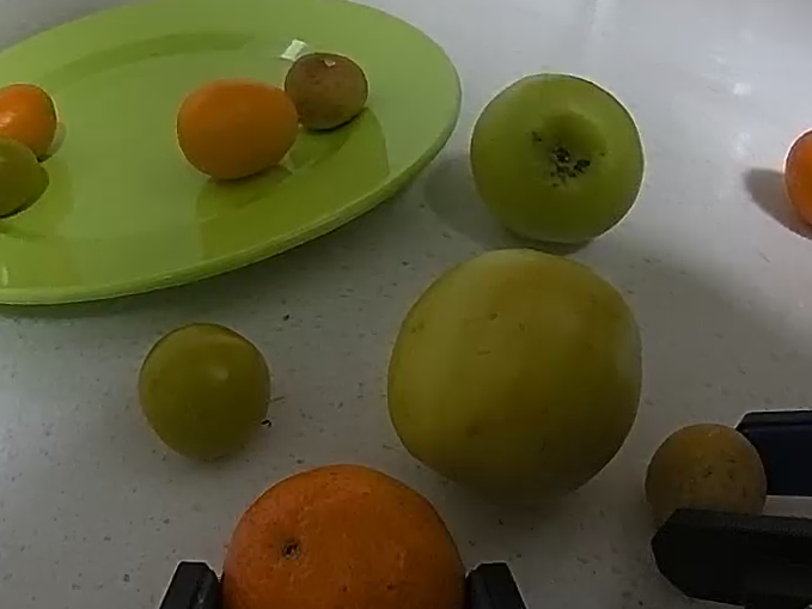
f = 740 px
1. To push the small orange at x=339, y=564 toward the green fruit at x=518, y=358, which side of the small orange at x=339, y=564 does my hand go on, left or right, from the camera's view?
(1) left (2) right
1
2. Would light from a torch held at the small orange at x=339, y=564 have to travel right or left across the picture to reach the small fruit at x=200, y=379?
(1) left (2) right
1
